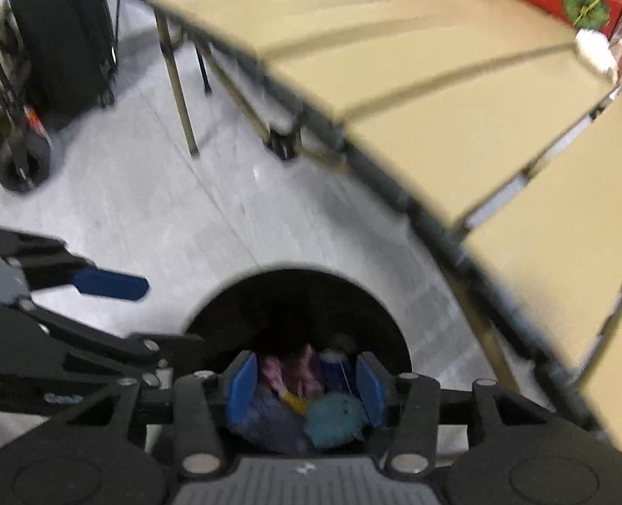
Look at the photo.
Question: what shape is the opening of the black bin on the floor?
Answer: round

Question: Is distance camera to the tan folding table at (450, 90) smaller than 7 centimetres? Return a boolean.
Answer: False

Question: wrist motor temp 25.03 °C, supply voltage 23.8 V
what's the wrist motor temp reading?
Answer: The wrist motor temp reads 25.03 °C.

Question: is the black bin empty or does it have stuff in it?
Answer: It has several colorful items in it.

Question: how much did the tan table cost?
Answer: can't tell from a photo

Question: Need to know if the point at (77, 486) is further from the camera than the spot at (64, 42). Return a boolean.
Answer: False

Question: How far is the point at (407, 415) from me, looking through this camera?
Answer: 7.5 centimetres

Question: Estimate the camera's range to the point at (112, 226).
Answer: 71.9 centimetres

